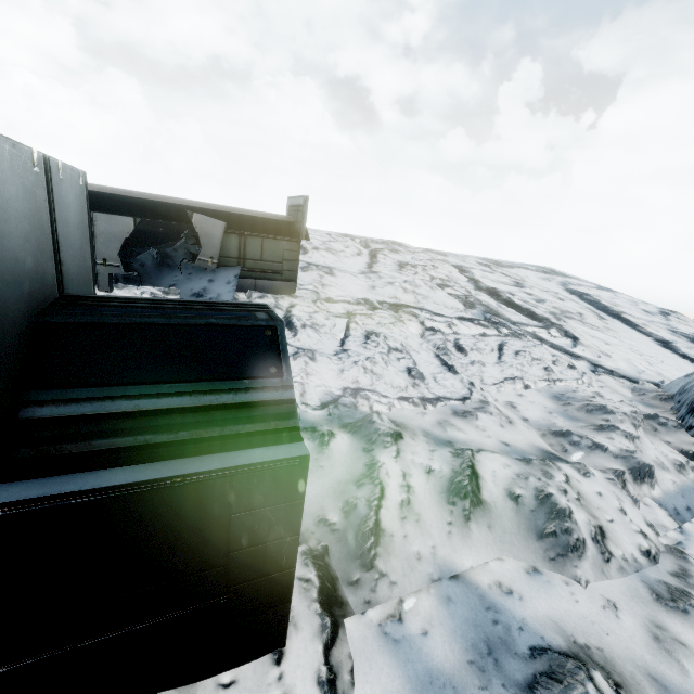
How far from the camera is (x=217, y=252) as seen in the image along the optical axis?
45.3ft

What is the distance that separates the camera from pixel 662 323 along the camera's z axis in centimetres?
2791

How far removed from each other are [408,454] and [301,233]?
430 inches

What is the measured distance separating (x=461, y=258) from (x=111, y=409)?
120 feet

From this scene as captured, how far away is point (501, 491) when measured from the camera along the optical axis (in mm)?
6961

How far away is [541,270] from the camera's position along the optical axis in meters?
40.2

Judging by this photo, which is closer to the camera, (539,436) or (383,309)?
(539,436)

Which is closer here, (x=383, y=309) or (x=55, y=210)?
(x=55, y=210)

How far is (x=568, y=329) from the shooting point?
2033 cm

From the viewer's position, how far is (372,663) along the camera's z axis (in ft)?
13.9

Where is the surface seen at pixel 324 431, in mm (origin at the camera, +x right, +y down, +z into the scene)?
(-466, 1762, 7273)

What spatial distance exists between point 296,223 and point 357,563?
13749 mm

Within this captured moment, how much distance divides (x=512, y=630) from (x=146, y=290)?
45.5 feet

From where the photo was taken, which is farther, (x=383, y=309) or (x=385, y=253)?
(x=385, y=253)

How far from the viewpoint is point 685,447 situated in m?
10.7

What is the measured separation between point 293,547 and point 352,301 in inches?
537

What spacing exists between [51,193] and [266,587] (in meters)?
4.42

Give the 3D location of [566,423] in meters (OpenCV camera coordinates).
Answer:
(6.62, 2.31, 10.47)

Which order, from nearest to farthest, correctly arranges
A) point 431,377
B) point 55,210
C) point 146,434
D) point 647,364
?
point 146,434
point 55,210
point 431,377
point 647,364

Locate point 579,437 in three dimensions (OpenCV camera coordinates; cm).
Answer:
(625, 243, 933)

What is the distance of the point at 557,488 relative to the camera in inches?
275

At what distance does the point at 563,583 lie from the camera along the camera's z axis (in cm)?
566

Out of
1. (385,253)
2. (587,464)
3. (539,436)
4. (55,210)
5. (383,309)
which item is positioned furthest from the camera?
(385,253)
